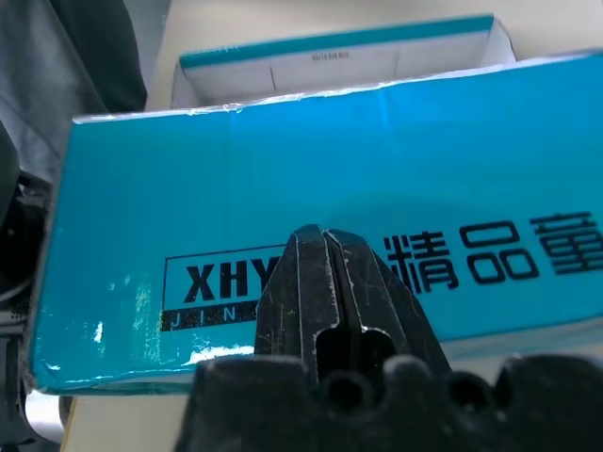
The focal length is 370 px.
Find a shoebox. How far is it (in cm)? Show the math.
Location: (350, 56)
Edges: (173, 83), (508, 38)
Span in pixels = sqrt((508 - 173)^2 + (83 - 38)^2) = 338 px
True span ≈ 22.6 cm
Distance = focal length * true span / span in pixels = 370 * 22.6 / 338 = 24.7 cm
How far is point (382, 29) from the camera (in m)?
0.25
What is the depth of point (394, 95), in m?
0.14
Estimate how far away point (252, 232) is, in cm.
11.9
